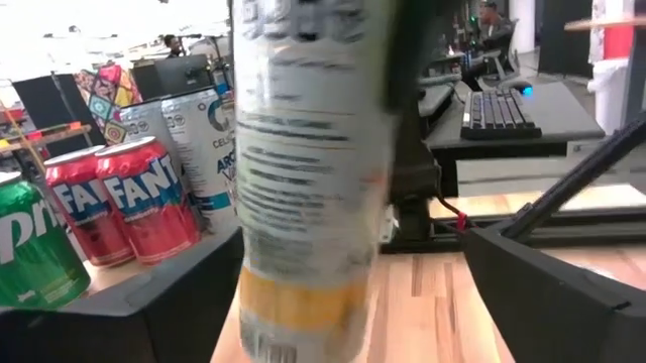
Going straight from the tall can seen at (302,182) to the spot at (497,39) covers 425.6cm.
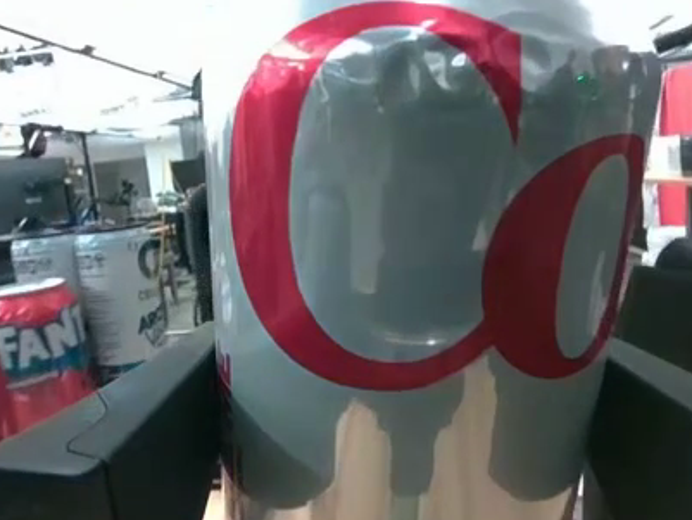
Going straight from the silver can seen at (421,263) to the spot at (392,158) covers 1.3cm.
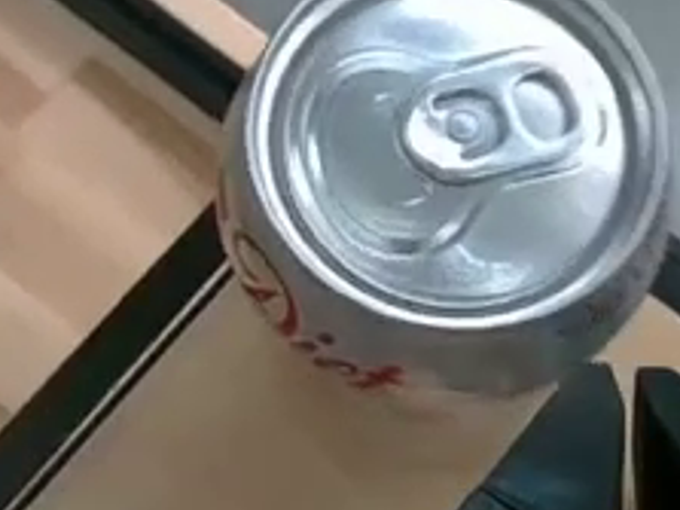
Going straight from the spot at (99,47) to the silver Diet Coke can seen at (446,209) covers 33.4cm.
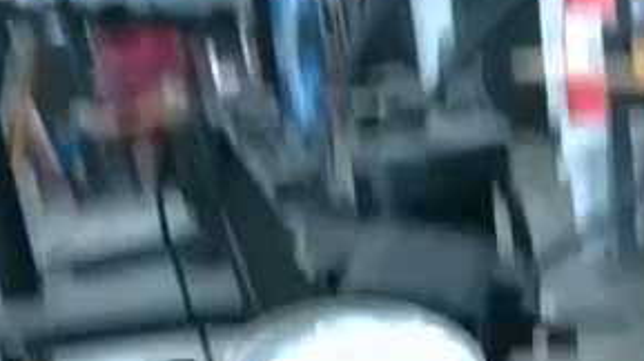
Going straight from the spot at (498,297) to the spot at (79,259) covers 95.0cm.
